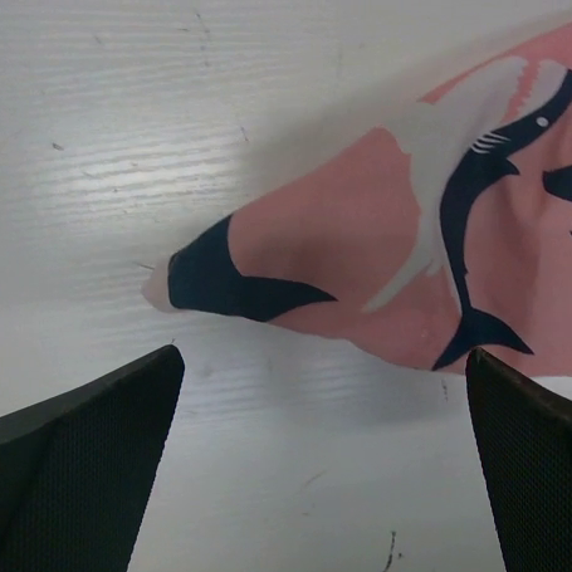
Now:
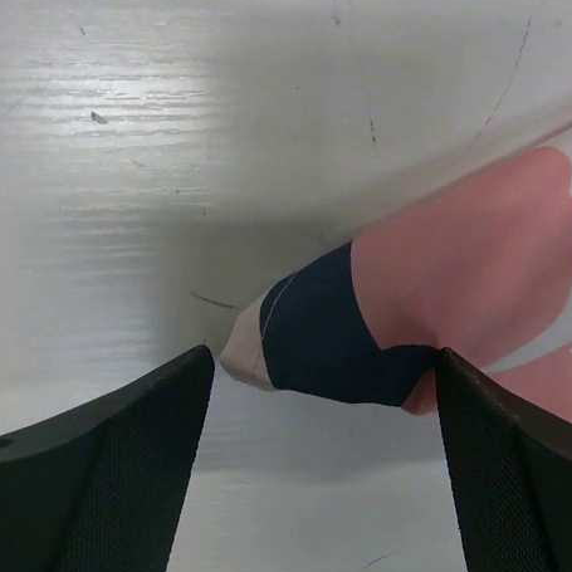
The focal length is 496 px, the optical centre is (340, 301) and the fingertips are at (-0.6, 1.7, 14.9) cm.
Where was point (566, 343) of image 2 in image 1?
[421, 270]
